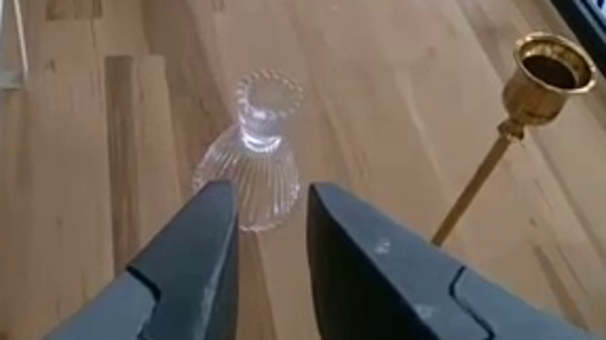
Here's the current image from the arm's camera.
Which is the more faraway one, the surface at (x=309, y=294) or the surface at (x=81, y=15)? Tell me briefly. That's the surface at (x=81, y=15).
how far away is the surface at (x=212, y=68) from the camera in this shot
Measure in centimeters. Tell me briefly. Depth: 51.0 centimeters.
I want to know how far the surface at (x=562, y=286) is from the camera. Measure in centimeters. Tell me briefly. Close to 46.3 centimeters.
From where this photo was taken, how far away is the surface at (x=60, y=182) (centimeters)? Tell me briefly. Close to 42.4 centimeters.
